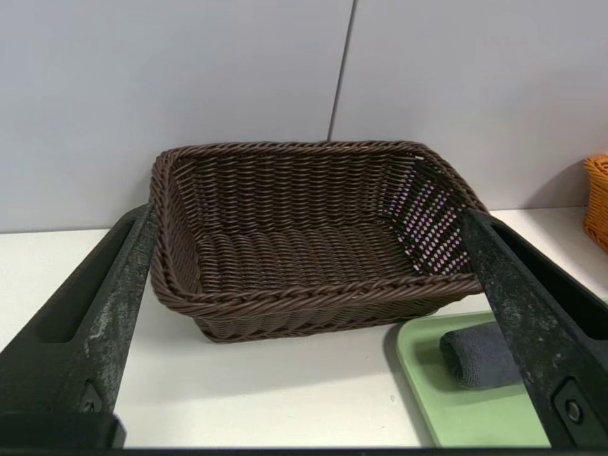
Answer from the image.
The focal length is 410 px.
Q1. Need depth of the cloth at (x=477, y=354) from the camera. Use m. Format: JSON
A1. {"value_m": 0.331}

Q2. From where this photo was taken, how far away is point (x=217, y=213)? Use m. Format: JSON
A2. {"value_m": 0.435}

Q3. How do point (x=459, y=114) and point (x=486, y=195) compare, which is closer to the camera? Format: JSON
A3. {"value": "point (x=459, y=114)"}

